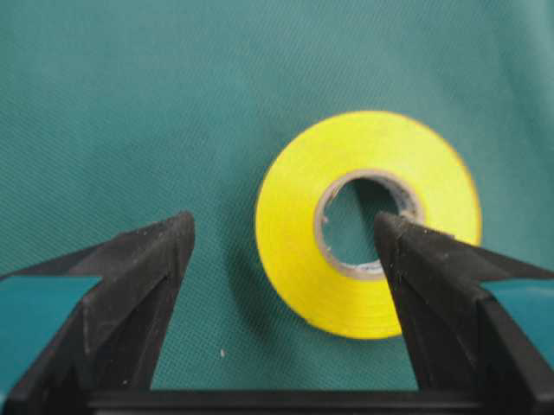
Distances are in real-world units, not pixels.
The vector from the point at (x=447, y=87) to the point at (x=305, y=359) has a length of 4.3 inches.
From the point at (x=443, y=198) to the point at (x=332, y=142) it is 1.6 inches.
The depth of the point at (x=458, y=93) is 7.7 inches.
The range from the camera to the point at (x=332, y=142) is 6.9 inches.
